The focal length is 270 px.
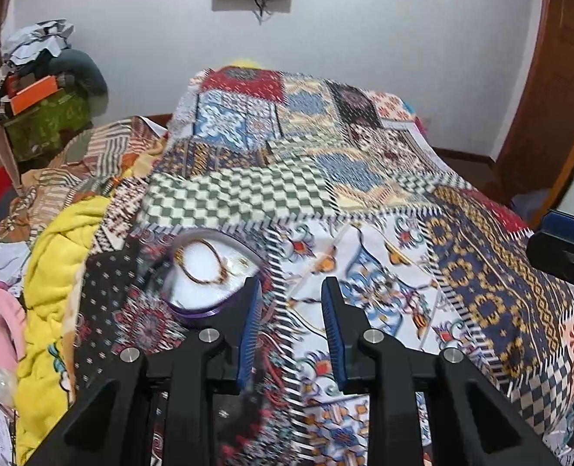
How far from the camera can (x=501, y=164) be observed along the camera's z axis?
1.610 m

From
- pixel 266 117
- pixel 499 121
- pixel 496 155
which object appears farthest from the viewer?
pixel 496 155

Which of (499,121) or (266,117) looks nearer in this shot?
(266,117)

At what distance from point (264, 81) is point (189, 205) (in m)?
0.553

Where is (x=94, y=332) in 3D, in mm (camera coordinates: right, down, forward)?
(-212, 113, 223)

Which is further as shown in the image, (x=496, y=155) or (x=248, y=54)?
(x=496, y=155)

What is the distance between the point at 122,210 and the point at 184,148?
21.5cm

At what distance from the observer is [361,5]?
1.008 meters

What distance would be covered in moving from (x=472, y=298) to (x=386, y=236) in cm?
13.0

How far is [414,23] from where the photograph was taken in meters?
1.065

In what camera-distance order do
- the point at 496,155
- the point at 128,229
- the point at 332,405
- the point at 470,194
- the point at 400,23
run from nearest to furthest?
the point at 332,405, the point at 128,229, the point at 470,194, the point at 400,23, the point at 496,155

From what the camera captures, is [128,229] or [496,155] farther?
[496,155]

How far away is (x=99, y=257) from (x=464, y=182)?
723mm

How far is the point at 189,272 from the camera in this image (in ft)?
0.815

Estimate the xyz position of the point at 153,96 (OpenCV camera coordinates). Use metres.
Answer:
(-0.801, -0.793, 1.287)

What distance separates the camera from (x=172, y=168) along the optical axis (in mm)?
464

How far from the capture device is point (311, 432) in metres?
0.162

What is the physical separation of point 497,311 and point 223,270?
0.944 feet

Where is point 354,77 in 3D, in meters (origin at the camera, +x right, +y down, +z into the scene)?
(0.397, -0.913, 1.349)

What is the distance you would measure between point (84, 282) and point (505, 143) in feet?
8.250

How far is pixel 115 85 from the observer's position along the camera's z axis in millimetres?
1164

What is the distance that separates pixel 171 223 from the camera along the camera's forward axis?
303 mm

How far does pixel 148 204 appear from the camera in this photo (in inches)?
12.18
